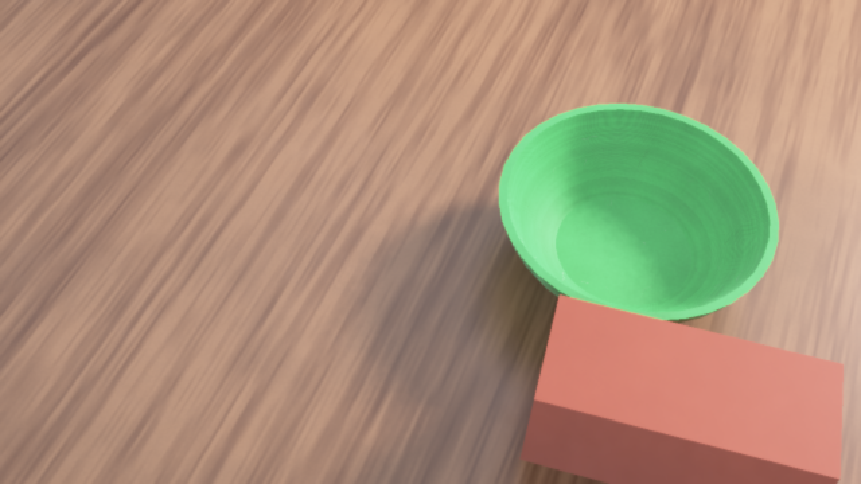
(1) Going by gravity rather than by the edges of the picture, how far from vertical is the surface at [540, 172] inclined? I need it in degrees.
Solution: approx. 33°
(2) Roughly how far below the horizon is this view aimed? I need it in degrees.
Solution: approx. 53°
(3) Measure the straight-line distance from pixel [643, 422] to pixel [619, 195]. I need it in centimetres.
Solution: approx. 12.1 cm
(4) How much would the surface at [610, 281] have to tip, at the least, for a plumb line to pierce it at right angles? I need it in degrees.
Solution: approx. 0°
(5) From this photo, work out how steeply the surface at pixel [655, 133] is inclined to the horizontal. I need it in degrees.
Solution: approx. 64°
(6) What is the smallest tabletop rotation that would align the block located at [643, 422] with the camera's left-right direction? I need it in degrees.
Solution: approx. 16°
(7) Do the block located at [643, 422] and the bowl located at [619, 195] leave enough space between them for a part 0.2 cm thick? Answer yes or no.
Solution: yes
